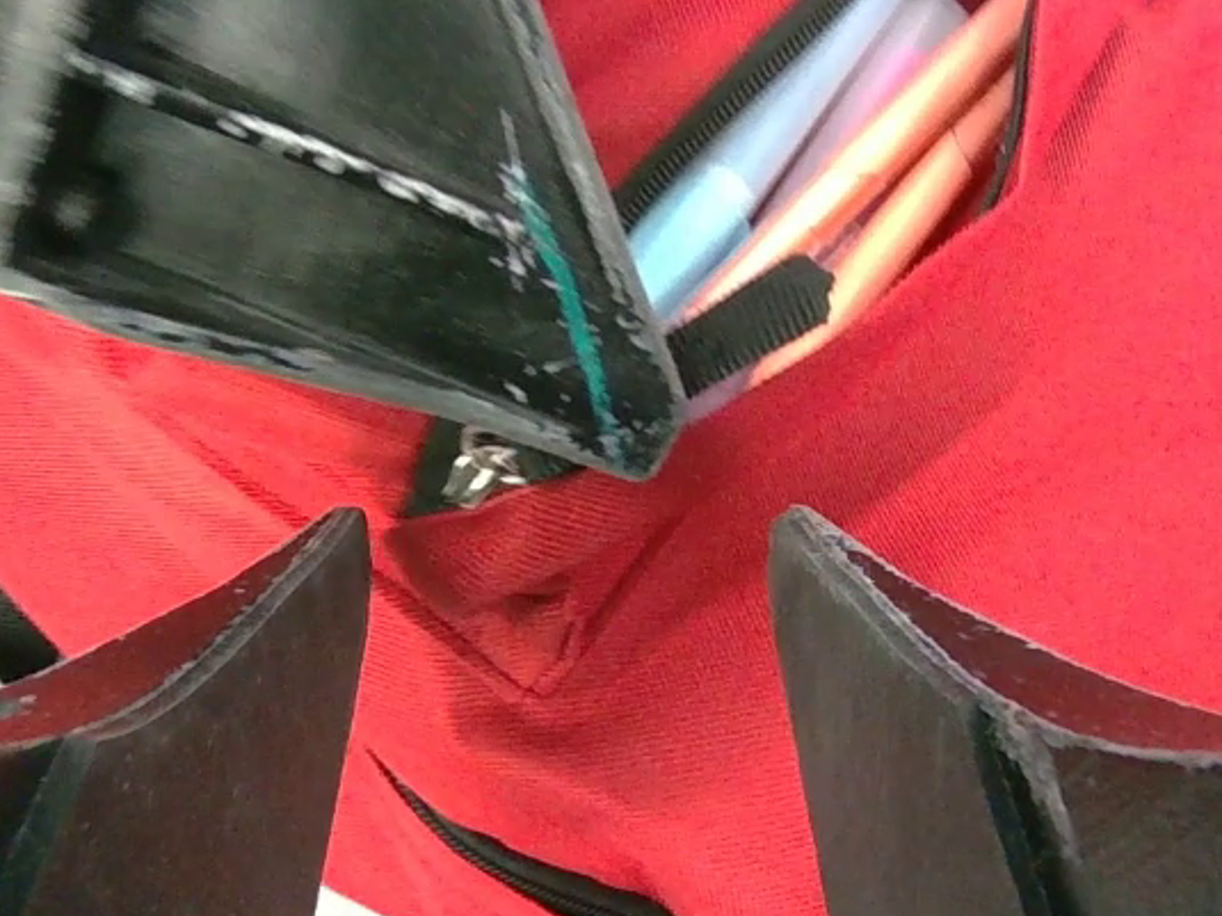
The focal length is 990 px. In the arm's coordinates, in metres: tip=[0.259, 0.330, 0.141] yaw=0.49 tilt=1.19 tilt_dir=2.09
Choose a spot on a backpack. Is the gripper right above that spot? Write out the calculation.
Backpack: pixel (1172, 423)
Spot straight below the gripper: (578, 551)
Offset right in the image ≈ 0.130 m
Offset up in the image ≈ 0.035 m
Image right, in the arm's axes = (cos(yaw), sin(yaw)) = (cos(0.49), sin(0.49)) = (0.882, 0.471)
Image up, in the arm's axes = (-sin(yaw), cos(yaw)) = (-0.471, 0.882)
Move = offset right × image right + offset up × image up = 0.130 × (0.882, 0.471) + 0.035 × (-0.471, 0.882) = (0.098, 0.092) m
Target = tip + move = (0.259, 0.330) + (0.098, 0.092) = (0.357, 0.422) m
Length of the move = √(0.098² + 0.092²) = 0.134 m
Lined up (within 0.02 m)? 0.134 ≥ 0.02, so no
